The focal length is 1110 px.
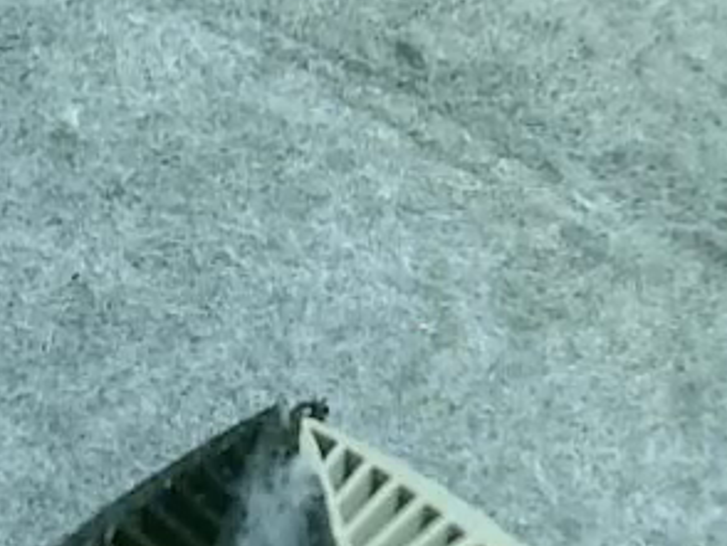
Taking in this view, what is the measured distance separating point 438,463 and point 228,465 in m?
0.056

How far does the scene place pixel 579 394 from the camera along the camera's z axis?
0.177m

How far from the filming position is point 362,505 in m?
0.119

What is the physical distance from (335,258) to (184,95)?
41 millimetres

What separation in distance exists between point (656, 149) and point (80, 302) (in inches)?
3.93

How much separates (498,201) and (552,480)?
0.153 feet

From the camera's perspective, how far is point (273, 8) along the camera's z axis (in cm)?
20.0

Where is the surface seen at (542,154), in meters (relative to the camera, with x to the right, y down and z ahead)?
(0.030, -0.020, 0.190)

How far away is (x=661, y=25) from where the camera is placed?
19.6cm

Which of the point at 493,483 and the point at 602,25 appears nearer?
the point at 493,483

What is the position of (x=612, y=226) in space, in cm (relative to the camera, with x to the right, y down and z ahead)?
(4.1, -0.8, 18.6)

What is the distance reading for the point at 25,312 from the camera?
7.25 inches

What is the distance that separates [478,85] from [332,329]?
0.164 feet

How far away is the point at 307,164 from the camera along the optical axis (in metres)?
0.191

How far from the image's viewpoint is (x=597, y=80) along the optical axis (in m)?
0.193

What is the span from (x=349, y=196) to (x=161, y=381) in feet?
0.144

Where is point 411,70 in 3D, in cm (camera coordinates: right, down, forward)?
(0.8, -3.5, 19.5)

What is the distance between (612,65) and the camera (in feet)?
0.636

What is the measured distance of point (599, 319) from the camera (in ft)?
0.594
